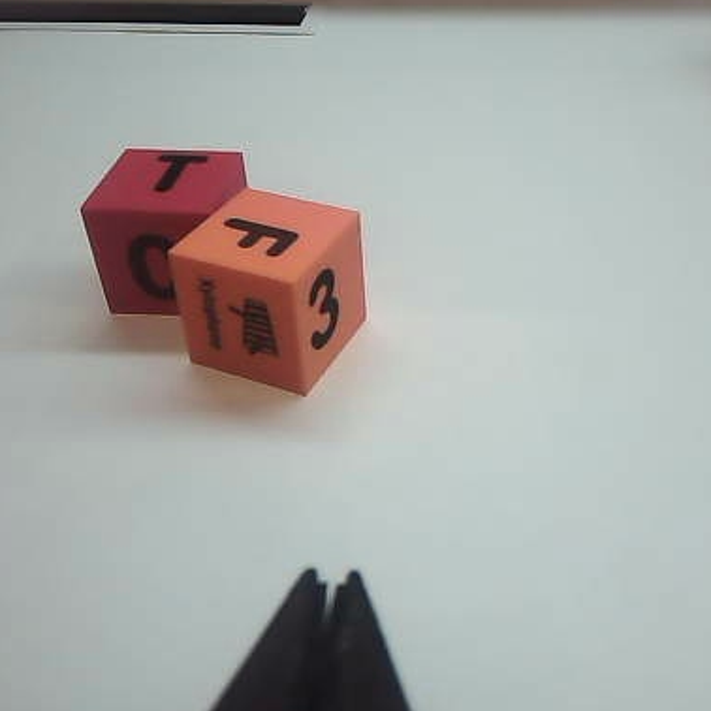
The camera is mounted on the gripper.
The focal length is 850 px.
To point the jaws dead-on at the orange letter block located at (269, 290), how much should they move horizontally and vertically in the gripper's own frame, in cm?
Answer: left: 4.3 centimeters; down: 7.4 centimeters
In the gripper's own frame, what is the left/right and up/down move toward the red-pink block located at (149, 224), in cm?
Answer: left: 9.7 centimeters; down: 7.3 centimeters
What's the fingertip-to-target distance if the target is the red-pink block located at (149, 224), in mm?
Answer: 255 millimeters
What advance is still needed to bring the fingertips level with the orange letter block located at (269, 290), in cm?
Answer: 18.0 centimeters
